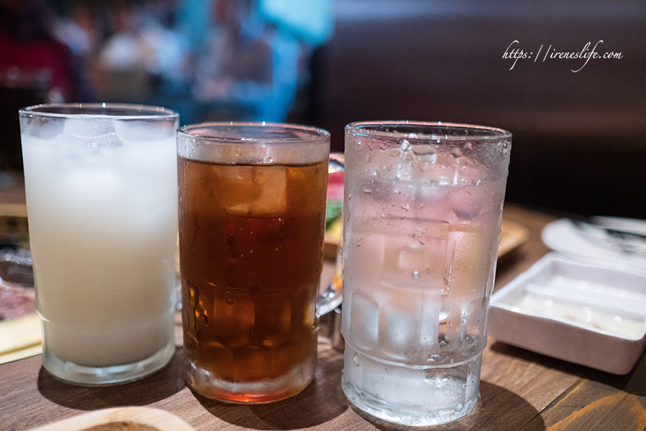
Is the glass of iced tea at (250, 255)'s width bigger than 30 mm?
yes
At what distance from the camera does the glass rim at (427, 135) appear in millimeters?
about 336 mm
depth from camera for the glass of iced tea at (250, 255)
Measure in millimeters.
about 352 mm
